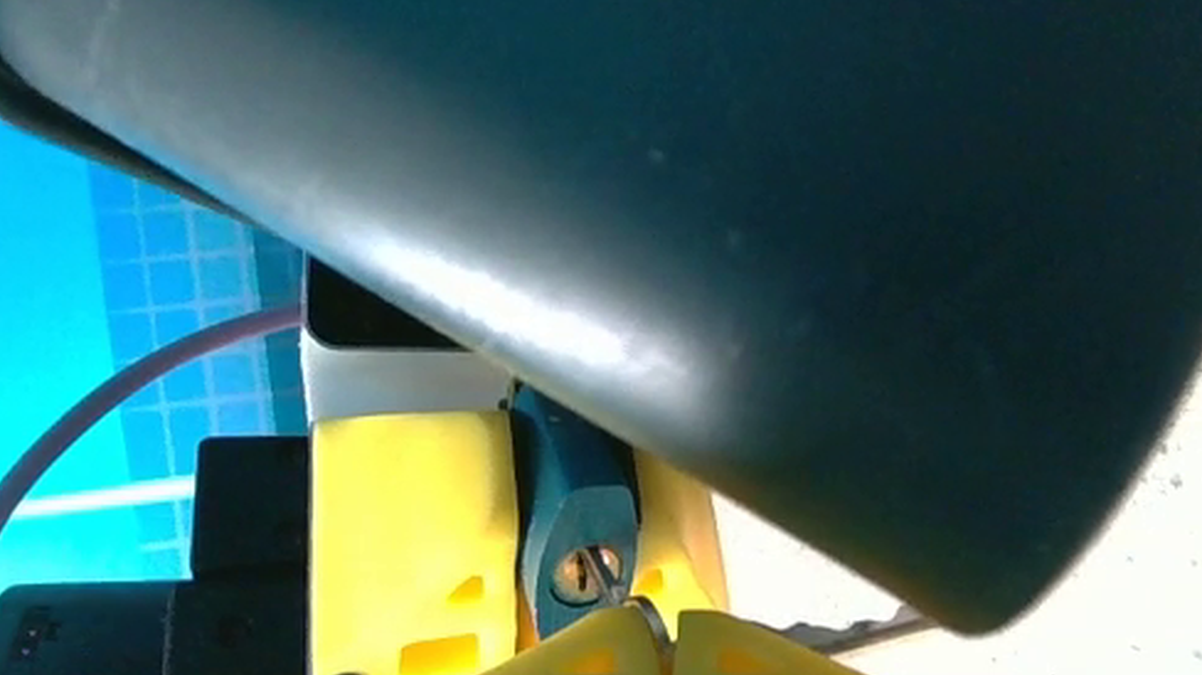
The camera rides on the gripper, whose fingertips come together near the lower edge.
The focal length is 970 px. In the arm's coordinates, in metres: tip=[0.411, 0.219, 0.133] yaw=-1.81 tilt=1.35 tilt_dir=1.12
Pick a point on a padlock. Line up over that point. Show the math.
Padlock: at (572, 528)
Going straight down, the gripper lands: right of the image
Error right in the image ≈ -0.019 m
Error up in the image ≈ 0.005 m
Image right, in the arm's axes = (cos(yaw), sin(yaw)) = (cos(-1.81), sin(-1.81)) = (-0.237, -0.972)
Image up, in the arm's axes = (-sin(yaw), cos(yaw)) = (0.972, -0.237)
Move = error right × image right + error up × image up = -0.019 × (-0.237, -0.972) + 0.005 × (0.972, -0.237) = (0.009, 0.017) m
Target = tip + move = (0.411, 0.219) + (0.009, 0.017) = (0.420, 0.236) m
Length of the move = √(0.009² + 0.017²) = 0.019 m
Already lined up (within 0.02 m)? 0.019 < 0.02, so yes
